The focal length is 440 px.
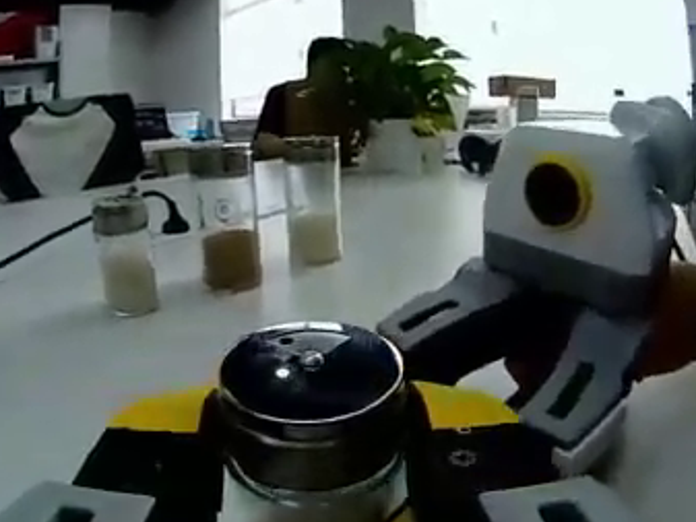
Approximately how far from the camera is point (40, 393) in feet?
0.66

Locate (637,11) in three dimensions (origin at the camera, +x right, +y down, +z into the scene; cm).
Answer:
(161.3, -126.0, 168.1)

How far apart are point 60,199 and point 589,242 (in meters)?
1.04

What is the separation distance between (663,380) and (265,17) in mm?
4116

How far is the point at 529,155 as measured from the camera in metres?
0.14

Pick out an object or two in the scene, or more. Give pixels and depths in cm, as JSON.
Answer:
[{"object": "shorter metal-capped shaker", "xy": [127, 256], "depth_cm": 29.6}, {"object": "domed shiny metal lid", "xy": [308, 463], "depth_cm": 8.7}]

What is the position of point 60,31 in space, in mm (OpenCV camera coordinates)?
(-3283, -2515, 3657)

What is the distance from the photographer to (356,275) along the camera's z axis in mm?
399

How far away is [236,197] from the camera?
342 mm

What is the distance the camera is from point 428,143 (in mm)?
1003

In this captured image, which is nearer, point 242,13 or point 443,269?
point 443,269

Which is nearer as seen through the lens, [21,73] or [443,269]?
[443,269]

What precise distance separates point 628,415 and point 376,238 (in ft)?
1.22

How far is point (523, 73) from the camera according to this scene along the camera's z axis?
7.387 feet

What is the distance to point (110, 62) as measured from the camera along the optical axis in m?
4.26

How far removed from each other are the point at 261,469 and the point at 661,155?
15.9cm

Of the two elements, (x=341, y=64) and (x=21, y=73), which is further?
(x=21, y=73)

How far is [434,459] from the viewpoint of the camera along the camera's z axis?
0.258 ft
